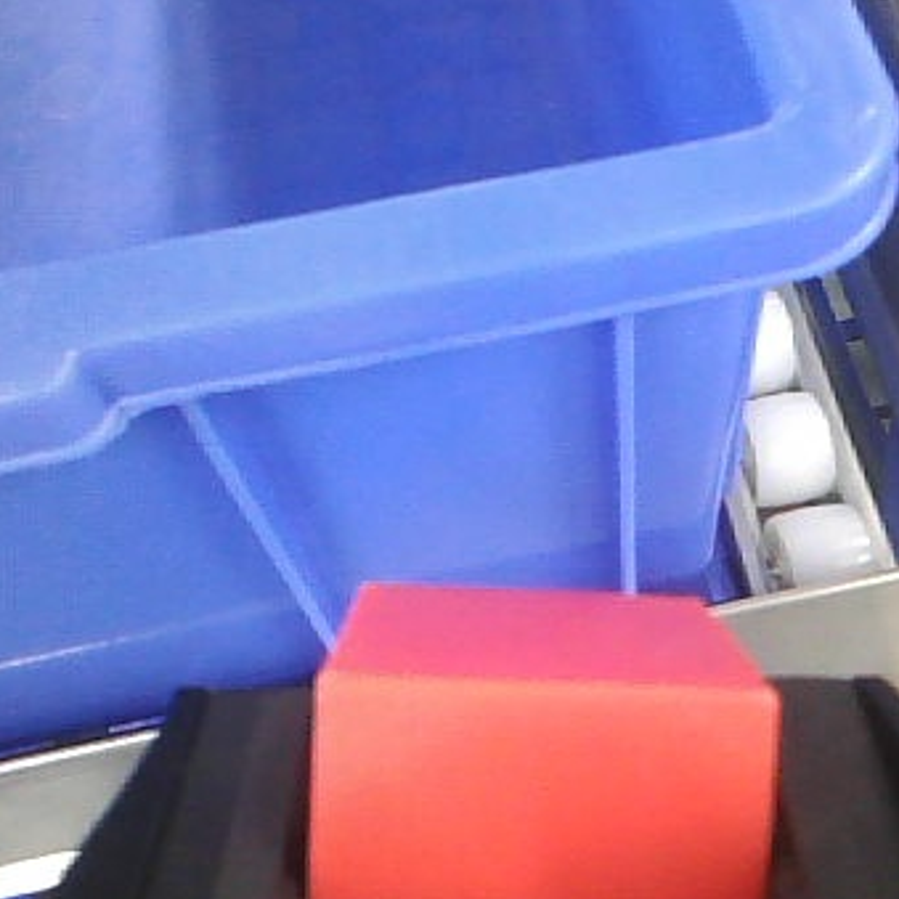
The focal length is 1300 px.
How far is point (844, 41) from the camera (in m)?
0.189
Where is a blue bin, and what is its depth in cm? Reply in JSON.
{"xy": [160, 361], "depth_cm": 17.6}
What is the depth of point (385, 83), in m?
0.432
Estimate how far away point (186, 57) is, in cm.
44.4
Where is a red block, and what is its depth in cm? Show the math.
Pixel: (542, 804)
Edges: (311, 841), (767, 841)
Apparent span = 767 - 311 = 456 px
Actual span ~ 3.3 cm
Depth = focal length * actual span / apparent span = 1300 * 3.3 / 456 = 9.4 cm
